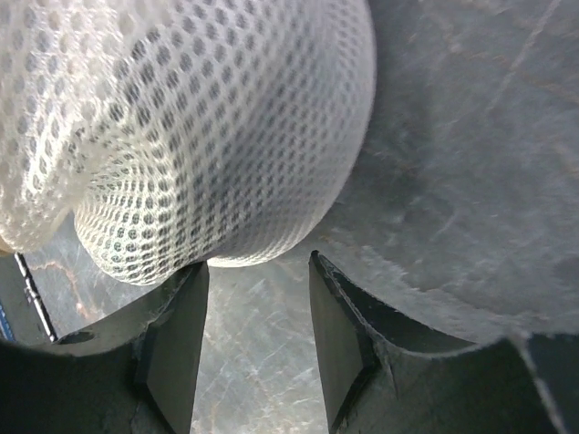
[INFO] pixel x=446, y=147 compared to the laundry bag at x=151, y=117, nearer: The laundry bag at x=151, y=117.
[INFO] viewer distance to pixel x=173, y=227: 10.6 centimetres.
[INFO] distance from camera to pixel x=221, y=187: 10.3 centimetres.
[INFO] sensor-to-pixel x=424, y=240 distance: 15.9 centimetres.
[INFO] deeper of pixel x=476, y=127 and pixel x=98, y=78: Pixel x=476, y=127.
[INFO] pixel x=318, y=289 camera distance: 11.8 centimetres.
